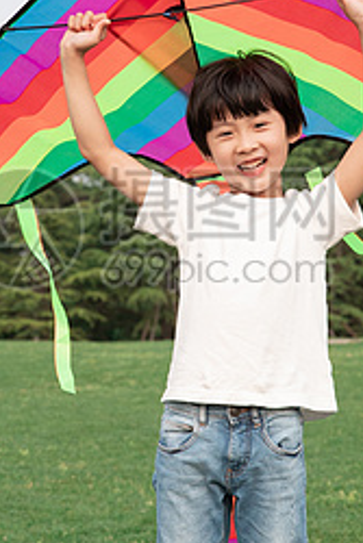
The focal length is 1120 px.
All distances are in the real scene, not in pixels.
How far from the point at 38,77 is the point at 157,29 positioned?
44 centimetres

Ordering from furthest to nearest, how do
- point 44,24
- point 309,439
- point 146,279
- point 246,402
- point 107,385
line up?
point 146,279 → point 107,385 → point 309,439 → point 44,24 → point 246,402

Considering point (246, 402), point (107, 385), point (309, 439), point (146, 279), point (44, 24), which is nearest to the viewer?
point (246, 402)

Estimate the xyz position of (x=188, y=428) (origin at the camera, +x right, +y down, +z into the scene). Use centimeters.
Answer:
(2, 40, 288)

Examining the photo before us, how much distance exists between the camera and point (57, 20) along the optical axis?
363cm

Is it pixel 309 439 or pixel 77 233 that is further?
pixel 77 233

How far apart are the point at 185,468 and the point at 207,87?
103 centimetres

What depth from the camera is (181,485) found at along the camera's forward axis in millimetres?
2888

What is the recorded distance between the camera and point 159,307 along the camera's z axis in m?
39.8

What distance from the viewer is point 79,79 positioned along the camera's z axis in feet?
10.2

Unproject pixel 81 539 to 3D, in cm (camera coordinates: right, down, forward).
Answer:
(-55, 146, 616)

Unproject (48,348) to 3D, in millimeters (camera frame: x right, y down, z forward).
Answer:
(-2328, 1348, 19680)

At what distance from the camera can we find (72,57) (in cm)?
309

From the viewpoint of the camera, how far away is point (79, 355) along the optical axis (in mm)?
18433

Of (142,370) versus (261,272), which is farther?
(142,370)

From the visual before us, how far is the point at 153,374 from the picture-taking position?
612 inches

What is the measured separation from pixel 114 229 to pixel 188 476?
3433 cm

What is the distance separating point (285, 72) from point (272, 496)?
1.14 meters

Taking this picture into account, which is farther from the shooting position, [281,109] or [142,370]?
[142,370]

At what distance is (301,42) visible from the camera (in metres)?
3.69

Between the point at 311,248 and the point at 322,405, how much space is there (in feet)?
1.39

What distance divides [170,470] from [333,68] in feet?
5.09

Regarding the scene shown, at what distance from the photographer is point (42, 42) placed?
368cm
